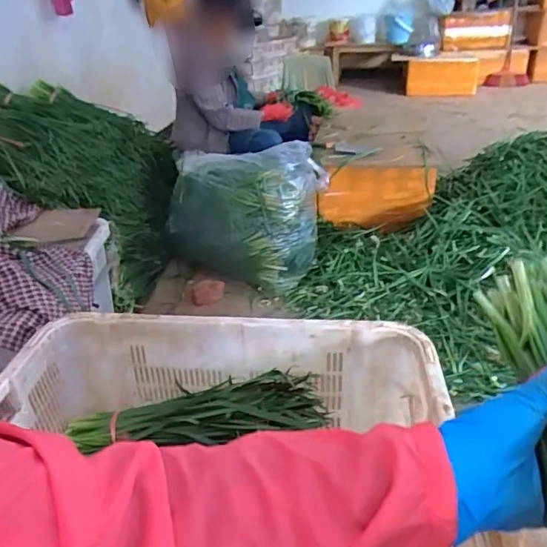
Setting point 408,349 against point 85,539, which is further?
point 408,349

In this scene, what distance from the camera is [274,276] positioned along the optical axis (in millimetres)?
1639

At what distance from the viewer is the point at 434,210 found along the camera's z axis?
72.81 inches

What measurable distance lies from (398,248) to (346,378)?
867 mm

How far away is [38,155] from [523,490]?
4.896ft

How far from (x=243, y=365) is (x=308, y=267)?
2.640 feet

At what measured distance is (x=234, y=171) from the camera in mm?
1532

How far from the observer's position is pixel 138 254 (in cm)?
162.6

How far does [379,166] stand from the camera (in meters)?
1.785

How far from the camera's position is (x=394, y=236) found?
1738 millimetres

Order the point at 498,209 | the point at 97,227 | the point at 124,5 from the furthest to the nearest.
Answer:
the point at 124,5 > the point at 498,209 > the point at 97,227

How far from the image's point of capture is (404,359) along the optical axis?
0.867 metres

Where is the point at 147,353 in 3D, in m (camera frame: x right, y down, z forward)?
(-0.234, 0.149, 0.935)

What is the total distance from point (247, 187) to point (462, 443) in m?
1.307

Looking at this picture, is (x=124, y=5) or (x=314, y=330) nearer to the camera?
(x=314, y=330)

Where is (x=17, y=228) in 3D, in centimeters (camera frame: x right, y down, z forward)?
(-63.6, -11.1, 125.3)

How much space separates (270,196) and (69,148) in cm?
60.9

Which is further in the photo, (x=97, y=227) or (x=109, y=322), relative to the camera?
(x=97, y=227)

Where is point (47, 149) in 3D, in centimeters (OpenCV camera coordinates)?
(-65.9, -36.1, 146.6)

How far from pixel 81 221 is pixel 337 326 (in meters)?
0.808

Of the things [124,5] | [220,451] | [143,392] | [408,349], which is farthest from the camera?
[124,5]

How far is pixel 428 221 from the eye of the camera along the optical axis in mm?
1731

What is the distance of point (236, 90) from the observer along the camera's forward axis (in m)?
2.164
